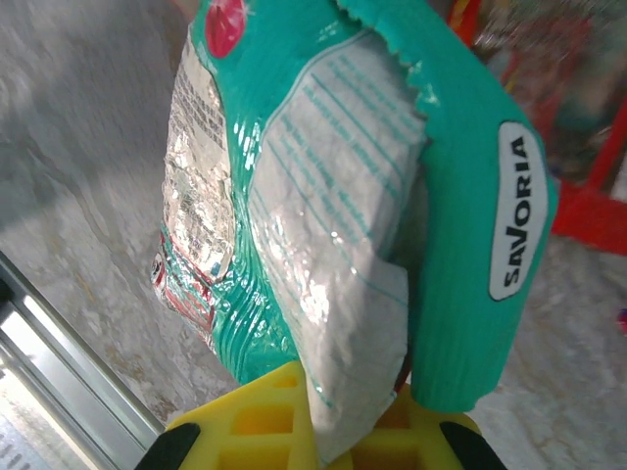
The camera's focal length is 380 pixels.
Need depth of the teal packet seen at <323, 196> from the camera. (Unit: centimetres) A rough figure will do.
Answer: 6
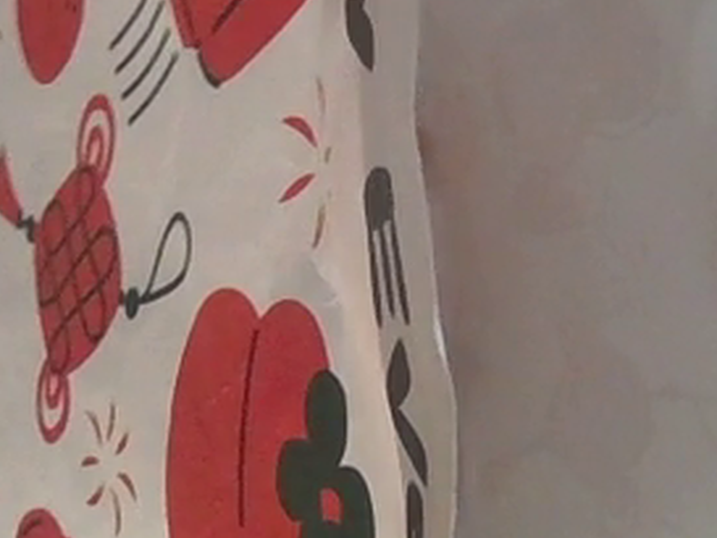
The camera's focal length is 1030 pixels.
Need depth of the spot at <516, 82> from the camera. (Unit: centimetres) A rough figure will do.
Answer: 31
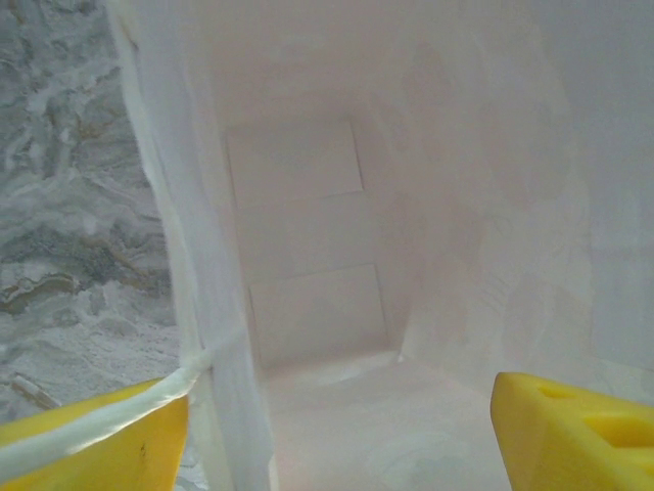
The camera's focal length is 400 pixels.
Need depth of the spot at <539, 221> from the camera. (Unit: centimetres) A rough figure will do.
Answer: 19
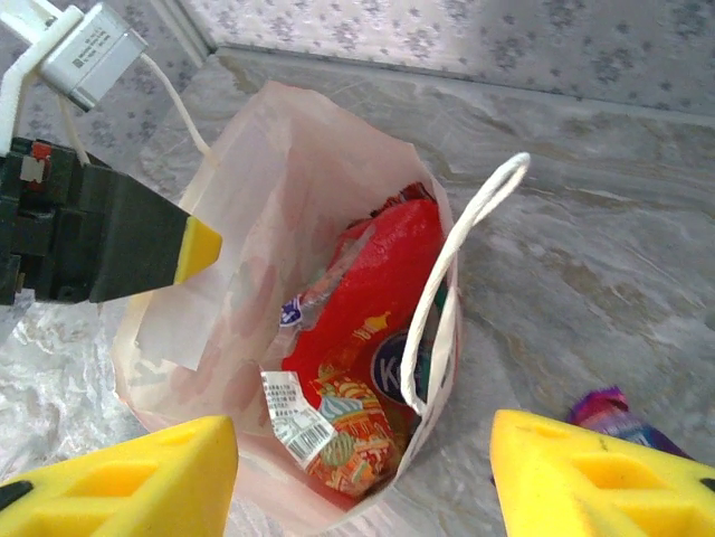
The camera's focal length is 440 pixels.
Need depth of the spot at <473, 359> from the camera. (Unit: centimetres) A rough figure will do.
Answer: 42
